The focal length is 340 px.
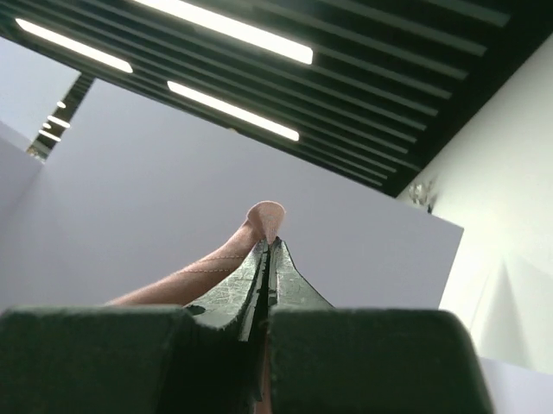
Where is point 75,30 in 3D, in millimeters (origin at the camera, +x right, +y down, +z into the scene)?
(-1853, -1564, 3003)

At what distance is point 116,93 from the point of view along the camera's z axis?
3.163 feet

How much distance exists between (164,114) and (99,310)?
99.2 cm

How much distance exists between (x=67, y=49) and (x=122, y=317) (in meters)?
3.94

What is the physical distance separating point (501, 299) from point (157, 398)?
95.7cm

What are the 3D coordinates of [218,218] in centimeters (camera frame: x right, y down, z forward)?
(-16.8, 3.5, 88.2)

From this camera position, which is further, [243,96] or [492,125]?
[243,96]

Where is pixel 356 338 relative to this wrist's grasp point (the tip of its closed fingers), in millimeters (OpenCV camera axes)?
(12, -6, -117)

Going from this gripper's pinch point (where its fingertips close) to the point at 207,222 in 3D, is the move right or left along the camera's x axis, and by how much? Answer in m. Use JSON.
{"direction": "left", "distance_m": 0.190}

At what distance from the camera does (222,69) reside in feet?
8.63

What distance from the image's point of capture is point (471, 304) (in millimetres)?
920

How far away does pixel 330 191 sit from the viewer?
859 millimetres

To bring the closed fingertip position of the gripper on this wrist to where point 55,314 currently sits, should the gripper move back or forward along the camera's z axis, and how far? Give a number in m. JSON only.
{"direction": "back", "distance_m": 0.115}

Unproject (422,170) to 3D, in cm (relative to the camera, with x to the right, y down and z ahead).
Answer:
(98.7, -24.9, 240.5)

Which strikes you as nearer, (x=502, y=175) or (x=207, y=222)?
(x=207, y=222)

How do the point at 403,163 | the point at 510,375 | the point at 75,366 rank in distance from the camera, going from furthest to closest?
the point at 403,163
the point at 510,375
the point at 75,366

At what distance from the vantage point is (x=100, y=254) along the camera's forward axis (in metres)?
0.90

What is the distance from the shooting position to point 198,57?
101.18 inches

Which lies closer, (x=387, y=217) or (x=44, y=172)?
(x=387, y=217)

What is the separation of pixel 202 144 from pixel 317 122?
188.5cm

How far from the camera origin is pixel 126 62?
3.03 metres

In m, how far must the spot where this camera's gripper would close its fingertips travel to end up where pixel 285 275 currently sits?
0.05

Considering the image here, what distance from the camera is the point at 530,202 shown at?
0.91 meters

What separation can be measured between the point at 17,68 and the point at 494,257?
5.284ft

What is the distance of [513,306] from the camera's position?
74.5cm

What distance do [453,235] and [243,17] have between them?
1920 millimetres

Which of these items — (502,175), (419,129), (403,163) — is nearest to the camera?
(502,175)
